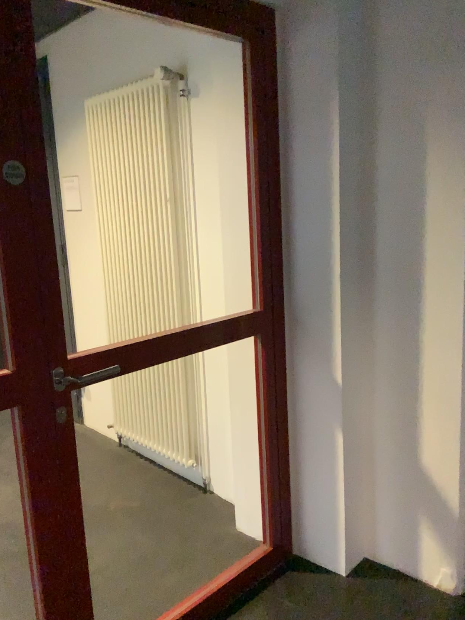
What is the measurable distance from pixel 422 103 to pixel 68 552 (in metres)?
1.81

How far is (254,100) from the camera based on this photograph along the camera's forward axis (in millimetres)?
2170

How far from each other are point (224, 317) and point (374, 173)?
79 cm

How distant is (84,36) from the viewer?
349 cm

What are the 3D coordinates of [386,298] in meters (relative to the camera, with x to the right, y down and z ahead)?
(0.58, -0.04, 2.23)

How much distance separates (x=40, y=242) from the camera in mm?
1523

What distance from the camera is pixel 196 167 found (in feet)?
9.24

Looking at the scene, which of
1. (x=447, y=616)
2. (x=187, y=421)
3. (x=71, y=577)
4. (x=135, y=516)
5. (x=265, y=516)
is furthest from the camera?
(x=187, y=421)

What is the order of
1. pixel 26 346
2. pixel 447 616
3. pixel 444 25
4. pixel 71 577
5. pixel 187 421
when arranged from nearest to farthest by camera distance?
pixel 26 346 < pixel 71 577 < pixel 444 25 < pixel 447 616 < pixel 187 421

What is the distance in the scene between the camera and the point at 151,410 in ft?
10.8

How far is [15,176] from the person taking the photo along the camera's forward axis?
58.4 inches

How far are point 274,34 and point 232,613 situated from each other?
214cm

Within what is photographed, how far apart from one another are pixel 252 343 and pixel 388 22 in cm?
126

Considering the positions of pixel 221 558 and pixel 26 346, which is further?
pixel 221 558

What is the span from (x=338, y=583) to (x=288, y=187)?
5.12 ft

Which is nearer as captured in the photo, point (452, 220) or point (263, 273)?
point (452, 220)

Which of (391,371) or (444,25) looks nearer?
(444,25)

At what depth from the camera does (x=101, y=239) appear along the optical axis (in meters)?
3.48

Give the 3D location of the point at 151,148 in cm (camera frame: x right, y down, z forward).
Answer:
(-39, -79, 290)

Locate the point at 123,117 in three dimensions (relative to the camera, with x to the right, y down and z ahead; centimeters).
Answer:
(-56, -100, 308)

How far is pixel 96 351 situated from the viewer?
5.75 ft

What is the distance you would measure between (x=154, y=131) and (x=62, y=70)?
130 centimetres

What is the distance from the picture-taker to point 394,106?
6.86ft
